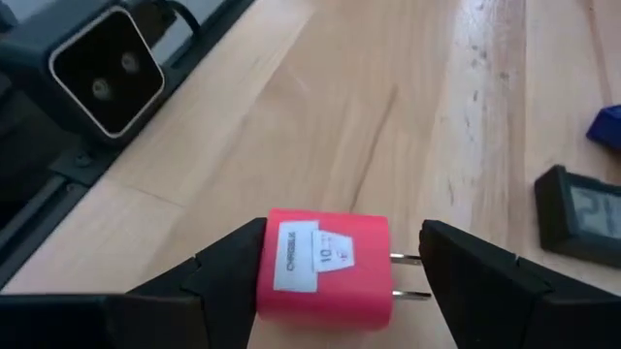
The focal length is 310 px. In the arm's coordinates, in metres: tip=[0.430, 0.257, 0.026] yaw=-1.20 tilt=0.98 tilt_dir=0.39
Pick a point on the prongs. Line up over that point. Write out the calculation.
Prongs: pixel (408, 295)
Spot straight below the gripper: (341, 229)
Offset right in the picture ≈ 0.022 m
Offset up in the picture ≈ -0.021 m
Picture right, in the arm's axes = (cos(yaw), sin(yaw)) = (cos(-1.20), sin(-1.20)) = (0.362, -0.932)
Picture up, in the arm's axes = (-sin(yaw), cos(yaw)) = (0.932, 0.362)
Move = offset right × picture right + offset up × picture up = 0.022 × (0.362, -0.932) + (-0.021) × (0.932, 0.362) = (-0.012, -0.028) m
Target = tip + move = (0.430, 0.257) + (-0.012, -0.028) = (0.418, 0.229) m
Distance to move = √((-0.012)² + (-0.028)²) = 0.030 m
Lined up to begin with (within 0.02 m)? 0.030 ≥ 0.02, so no
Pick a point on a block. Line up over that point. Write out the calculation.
Block: pixel (345, 241)
Spot straight below the gripper: (341, 229)
Offset right in the picture ≈ 0.000 m
Offset up in the picture ≈ -0.012 m
Picture right, in the arm's axes = (cos(yaw), sin(yaw)) = (cos(-1.20), sin(-1.20)) = (0.362, -0.932)
Picture up, in the arm's axes = (-sin(yaw), cos(yaw)) = (0.932, 0.362)
Move = offset right × picture right + offset up × picture up = 0.000 × (0.362, -0.932) + (-0.012) × (0.932, 0.362) = (-0.011, -0.004) m
Target = tip + move = (0.430, 0.257) + (-0.011, -0.004) = (0.419, 0.253) m
Distance to move = √((-0.011)² + (-0.004)²) = 0.012 m
Lined up to begin with (within 0.02 m)? 0.012 < 0.02, so yes
